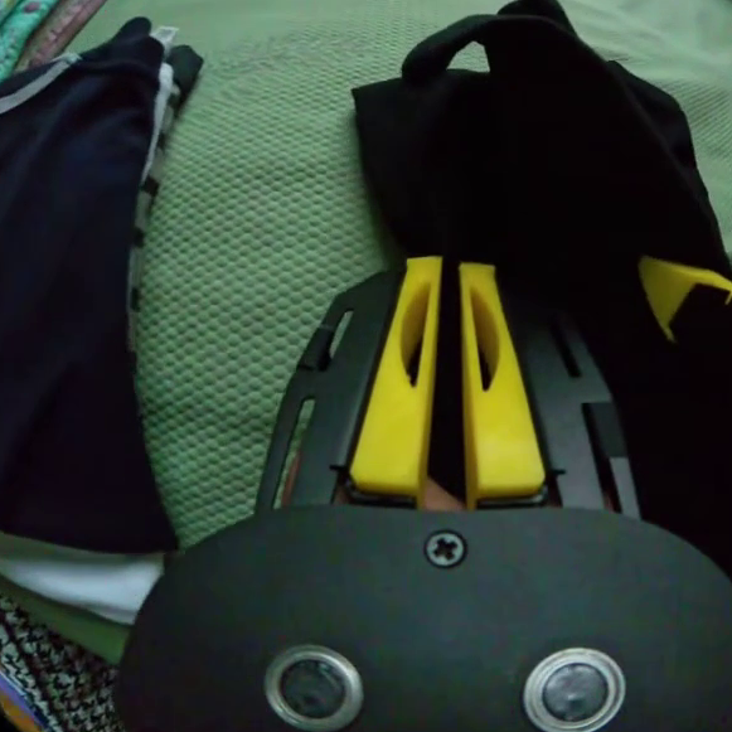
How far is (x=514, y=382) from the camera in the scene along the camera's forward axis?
0.079 metres

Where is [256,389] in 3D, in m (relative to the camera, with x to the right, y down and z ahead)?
(-0.056, 0.013, 0.181)

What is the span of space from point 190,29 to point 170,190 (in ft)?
0.708

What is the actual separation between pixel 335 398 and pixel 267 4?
39.0cm

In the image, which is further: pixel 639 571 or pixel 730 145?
pixel 730 145

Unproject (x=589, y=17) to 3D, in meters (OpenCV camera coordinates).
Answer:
(0.241, -0.400, 0.216)

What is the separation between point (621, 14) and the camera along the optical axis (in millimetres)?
220

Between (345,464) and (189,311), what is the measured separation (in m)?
0.151

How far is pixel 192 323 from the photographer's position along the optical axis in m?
0.184

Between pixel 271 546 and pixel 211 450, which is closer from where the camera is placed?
pixel 271 546

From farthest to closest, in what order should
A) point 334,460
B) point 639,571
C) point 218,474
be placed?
point 218,474
point 334,460
point 639,571

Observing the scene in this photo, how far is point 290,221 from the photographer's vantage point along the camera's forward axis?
187mm

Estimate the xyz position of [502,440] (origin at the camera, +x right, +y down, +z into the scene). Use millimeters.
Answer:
(28, 16, 71)

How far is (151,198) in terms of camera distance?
0.186 metres

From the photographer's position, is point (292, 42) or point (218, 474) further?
point (292, 42)

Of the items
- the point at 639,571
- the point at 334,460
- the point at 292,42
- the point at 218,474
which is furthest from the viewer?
the point at 292,42

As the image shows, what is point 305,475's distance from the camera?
74 millimetres

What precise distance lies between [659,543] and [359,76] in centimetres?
29.2

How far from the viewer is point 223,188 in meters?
0.190

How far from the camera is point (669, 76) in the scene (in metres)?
0.195

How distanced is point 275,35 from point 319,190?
18.2 centimetres

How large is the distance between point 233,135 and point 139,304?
0.120 meters

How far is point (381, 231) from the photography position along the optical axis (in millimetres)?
185
